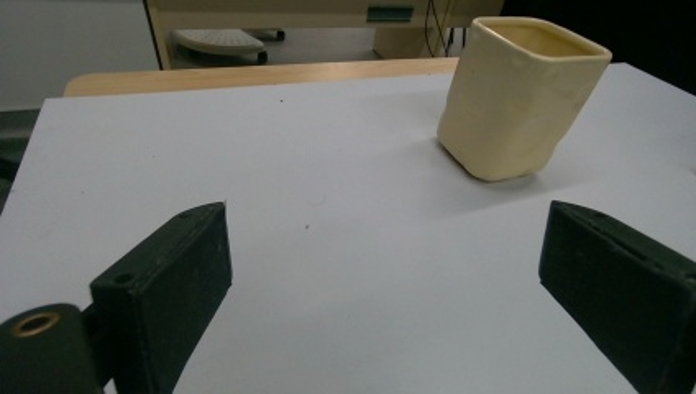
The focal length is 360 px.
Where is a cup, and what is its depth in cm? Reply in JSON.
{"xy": [531, 68], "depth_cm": 22.7}
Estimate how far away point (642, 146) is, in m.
0.381
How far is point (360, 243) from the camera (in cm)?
23.7
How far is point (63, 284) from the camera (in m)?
0.191
